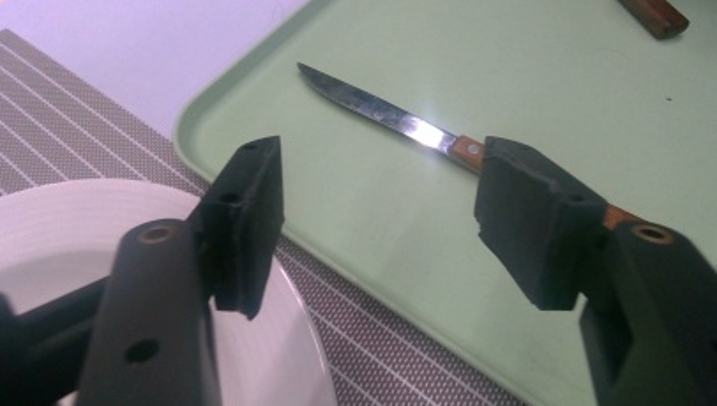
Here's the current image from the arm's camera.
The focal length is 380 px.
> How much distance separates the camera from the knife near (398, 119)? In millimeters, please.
206
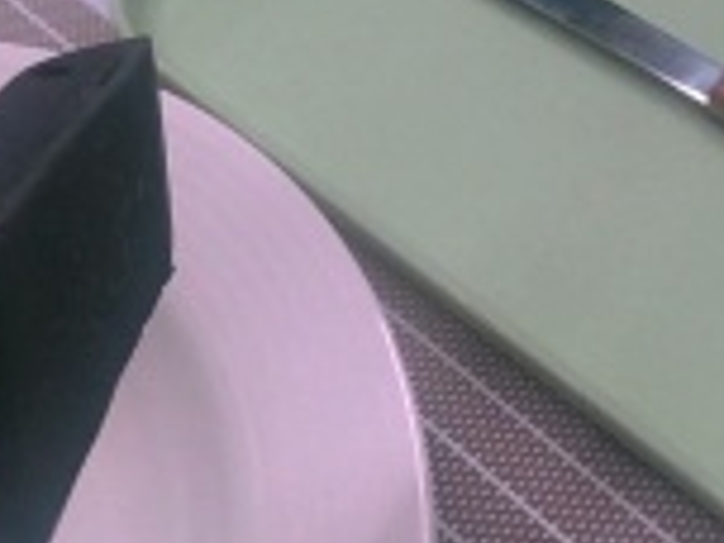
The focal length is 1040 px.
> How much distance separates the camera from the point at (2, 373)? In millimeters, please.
80
